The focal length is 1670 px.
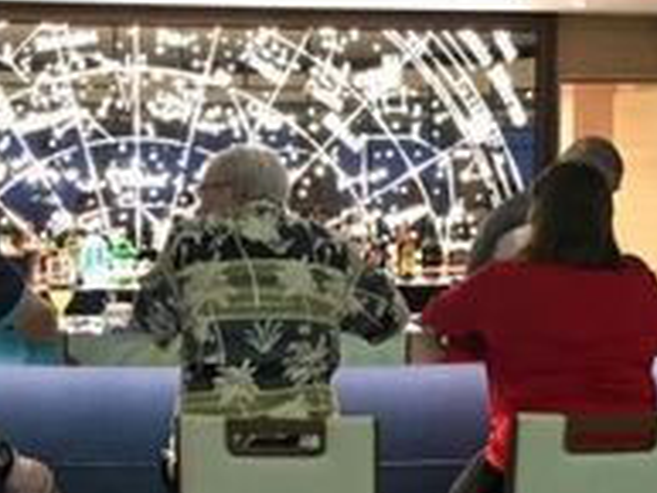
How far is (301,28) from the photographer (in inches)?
378

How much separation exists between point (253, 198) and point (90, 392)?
2.49ft

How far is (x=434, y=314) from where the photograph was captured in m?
3.73

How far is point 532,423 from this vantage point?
324 centimetres

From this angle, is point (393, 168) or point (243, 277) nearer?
point (243, 277)

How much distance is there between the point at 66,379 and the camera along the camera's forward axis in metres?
4.14

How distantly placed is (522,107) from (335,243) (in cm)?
652

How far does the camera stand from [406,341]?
4.98 meters

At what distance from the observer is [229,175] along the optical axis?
3.68m

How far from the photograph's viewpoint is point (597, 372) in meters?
3.68

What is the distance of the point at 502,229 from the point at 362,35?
4.79 meters

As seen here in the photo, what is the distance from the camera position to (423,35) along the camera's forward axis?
386 inches

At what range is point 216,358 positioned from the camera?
3578 mm

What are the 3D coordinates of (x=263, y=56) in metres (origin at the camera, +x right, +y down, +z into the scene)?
(-0.37, -1.08, 9.60)

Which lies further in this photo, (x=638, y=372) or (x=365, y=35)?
(x=365, y=35)

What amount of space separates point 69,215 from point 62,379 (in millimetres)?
5257

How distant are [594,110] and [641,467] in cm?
846

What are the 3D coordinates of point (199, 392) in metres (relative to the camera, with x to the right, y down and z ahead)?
(-0.28, 0.32, 3.59)

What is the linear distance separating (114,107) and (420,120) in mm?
1774

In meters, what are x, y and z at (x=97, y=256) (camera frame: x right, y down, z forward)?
(-1.18, 0.05, 8.47)
